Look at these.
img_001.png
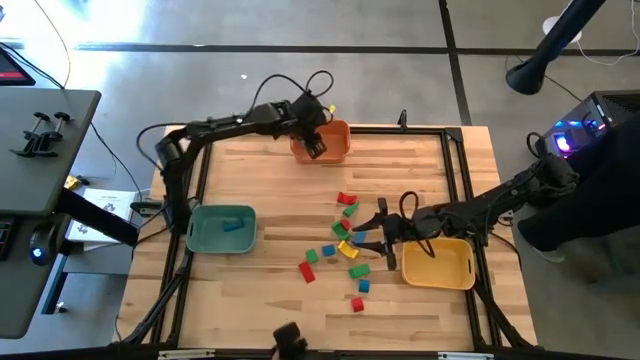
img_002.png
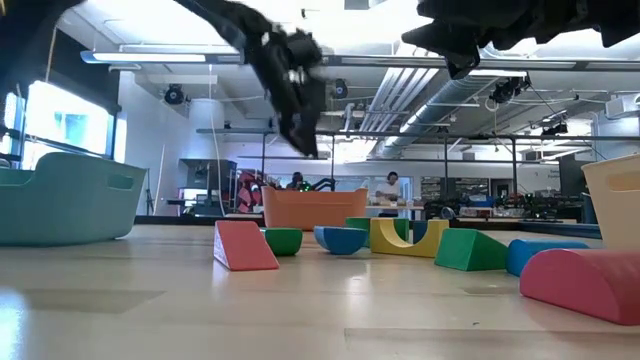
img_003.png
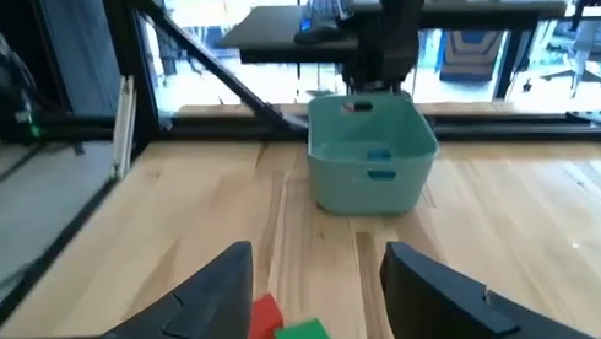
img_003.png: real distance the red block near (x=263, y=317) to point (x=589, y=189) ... 17.7 inches.
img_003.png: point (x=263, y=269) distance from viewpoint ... 15.4 inches.
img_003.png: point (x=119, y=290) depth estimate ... 14.4 inches.
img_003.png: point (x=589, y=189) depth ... 20.2 inches.
